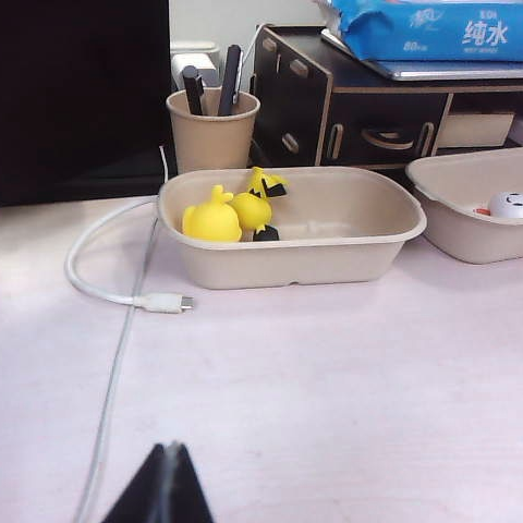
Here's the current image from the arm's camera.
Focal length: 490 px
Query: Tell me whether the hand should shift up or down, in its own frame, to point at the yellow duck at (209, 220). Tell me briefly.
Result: It's down.
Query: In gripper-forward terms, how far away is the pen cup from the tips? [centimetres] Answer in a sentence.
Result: Depth-wise, along the approach, the pen cup lies in front of the fingers by 31.0 centimetres.
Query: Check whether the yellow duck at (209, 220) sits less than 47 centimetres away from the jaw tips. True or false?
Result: true
